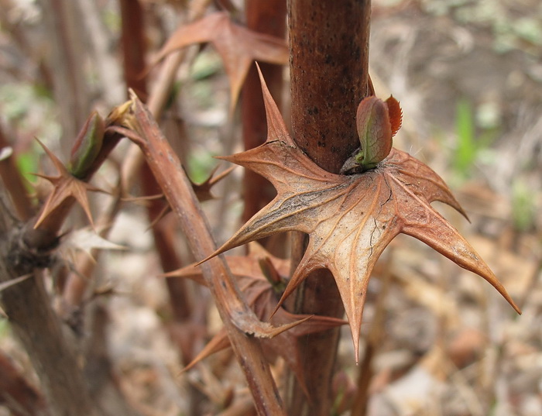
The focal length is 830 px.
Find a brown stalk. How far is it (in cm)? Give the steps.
Location: (214, 266)
Edges: (135, 98), (279, 414)
Apparent span = √((279 − 135)² + (414 − 98)²) = 347 px
Actual span ≈ 2.3 cm
Depth = focal length × actual span / apparent span = 830 × 2.3 / 347 = 5.5 cm
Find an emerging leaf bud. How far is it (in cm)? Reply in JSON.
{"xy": [376, 129], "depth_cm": 4.7}
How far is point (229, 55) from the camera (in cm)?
7.4
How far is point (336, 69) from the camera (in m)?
0.047
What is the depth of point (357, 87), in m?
0.049
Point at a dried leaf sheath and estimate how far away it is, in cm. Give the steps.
Location: (350, 214)
Edges: (222, 158), (515, 304)
Apparent span = √((515 − 222)² + (304 − 158)²) = 327 px
Actual span ≈ 1.9 cm
Depth = focal length × actual span / apparent span = 830 × 1.9 / 327 = 4.8 cm
